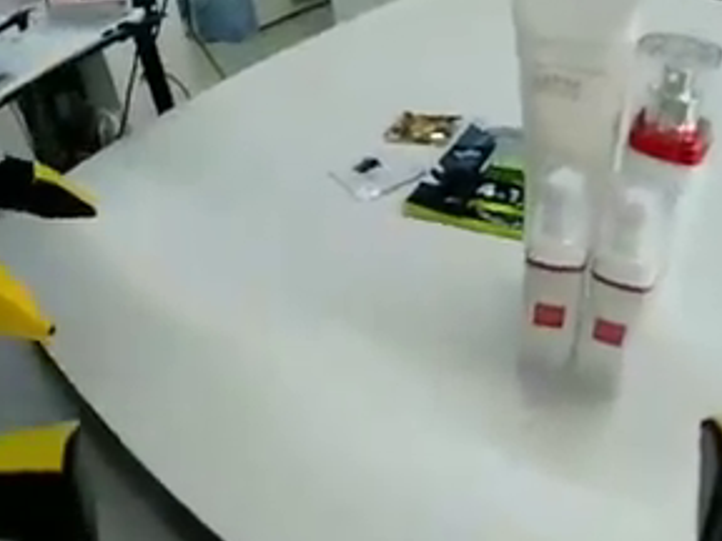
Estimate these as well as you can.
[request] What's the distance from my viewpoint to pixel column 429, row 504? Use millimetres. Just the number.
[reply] 226
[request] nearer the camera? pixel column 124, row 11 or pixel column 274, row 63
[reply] pixel column 124, row 11
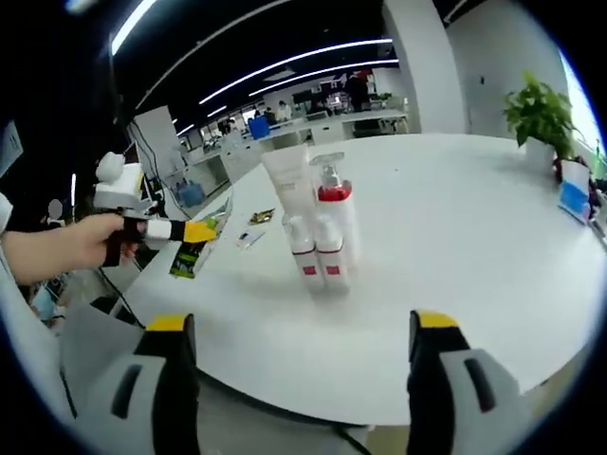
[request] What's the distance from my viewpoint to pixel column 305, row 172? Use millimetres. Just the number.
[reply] 230
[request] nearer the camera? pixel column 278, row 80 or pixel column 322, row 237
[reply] pixel column 322, row 237
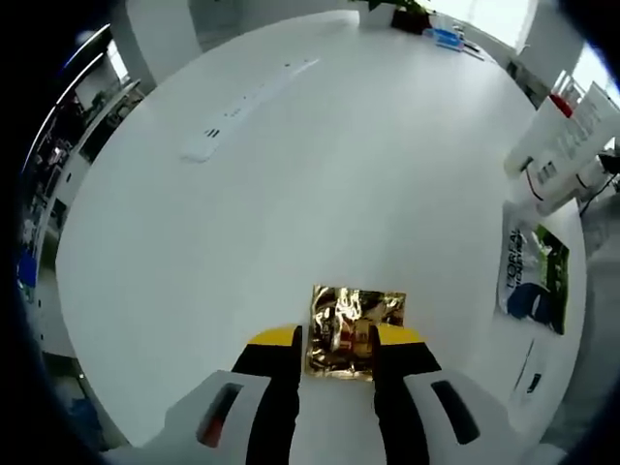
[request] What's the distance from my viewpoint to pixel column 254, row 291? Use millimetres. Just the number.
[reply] 133
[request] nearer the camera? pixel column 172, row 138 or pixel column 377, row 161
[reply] pixel column 377, row 161
